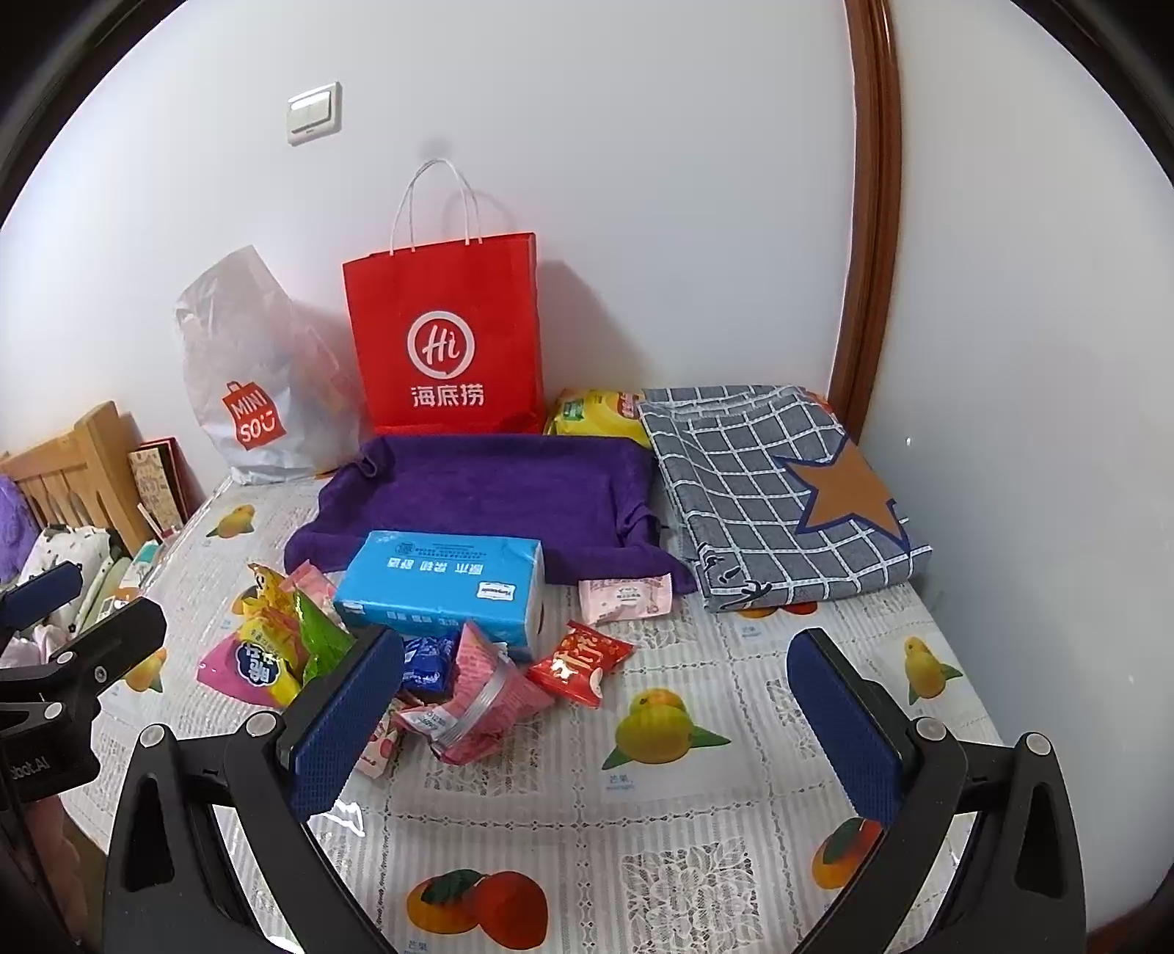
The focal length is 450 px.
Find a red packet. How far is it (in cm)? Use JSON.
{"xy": [580, 661], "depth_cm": 30.0}
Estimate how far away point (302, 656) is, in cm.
27.0
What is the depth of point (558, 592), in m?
0.386
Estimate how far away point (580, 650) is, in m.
0.309
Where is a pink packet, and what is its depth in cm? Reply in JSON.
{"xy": [624, 596], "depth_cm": 35.6}
